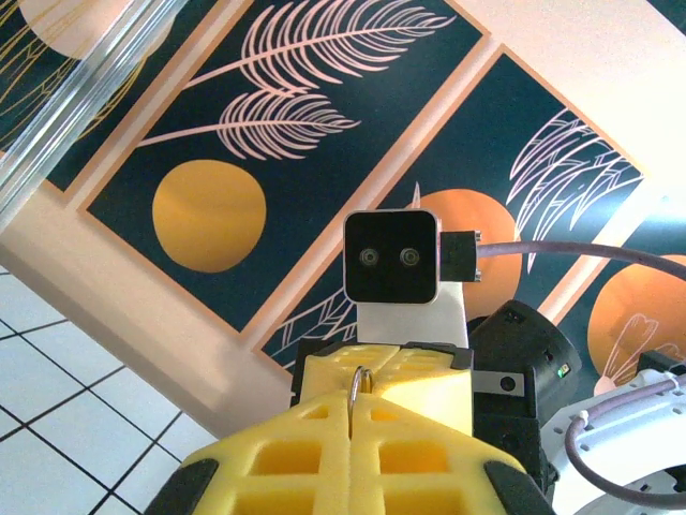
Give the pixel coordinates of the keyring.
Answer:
(361, 384)

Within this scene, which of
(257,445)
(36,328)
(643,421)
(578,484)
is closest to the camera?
(257,445)

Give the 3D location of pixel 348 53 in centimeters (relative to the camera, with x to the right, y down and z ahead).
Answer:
(1.2, -32.3, 66.1)

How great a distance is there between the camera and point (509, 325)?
24.4 centimetres

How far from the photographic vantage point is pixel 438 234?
18.4 centimetres

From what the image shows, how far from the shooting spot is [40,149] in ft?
2.064

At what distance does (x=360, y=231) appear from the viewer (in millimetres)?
189

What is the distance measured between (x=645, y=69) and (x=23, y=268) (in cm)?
103.6

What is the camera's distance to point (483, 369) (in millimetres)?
178

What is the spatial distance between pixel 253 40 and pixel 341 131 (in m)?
0.196

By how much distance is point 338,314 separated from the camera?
0.680 m

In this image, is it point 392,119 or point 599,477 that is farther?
point 392,119

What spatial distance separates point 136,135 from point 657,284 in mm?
874

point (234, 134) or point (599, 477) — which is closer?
point (599, 477)

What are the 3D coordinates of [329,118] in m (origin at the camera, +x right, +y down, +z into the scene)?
(-0.018, -0.222, 0.665)

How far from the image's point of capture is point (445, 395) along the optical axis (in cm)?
11.0

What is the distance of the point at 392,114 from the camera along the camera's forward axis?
0.667 meters
